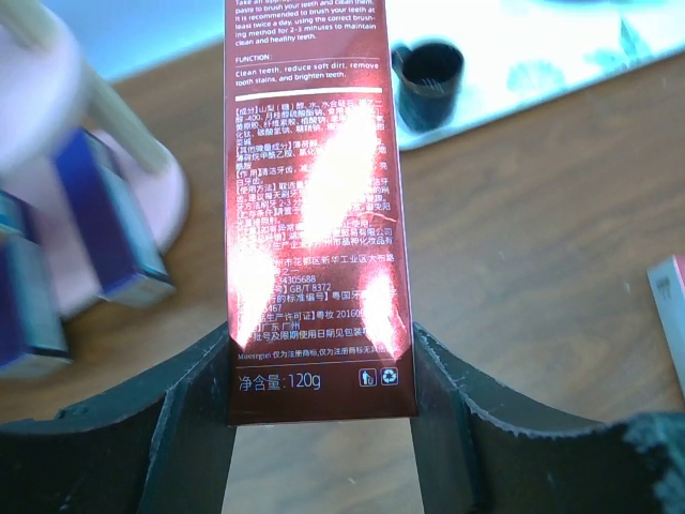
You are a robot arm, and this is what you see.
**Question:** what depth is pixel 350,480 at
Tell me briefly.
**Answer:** Approximately 36.1 cm.

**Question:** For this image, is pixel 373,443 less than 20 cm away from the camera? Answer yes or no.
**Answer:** No.

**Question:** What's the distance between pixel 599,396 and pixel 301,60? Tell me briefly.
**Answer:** roughly 37.9 cm

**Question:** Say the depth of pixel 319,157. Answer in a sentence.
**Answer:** I'd say 13.1 cm.

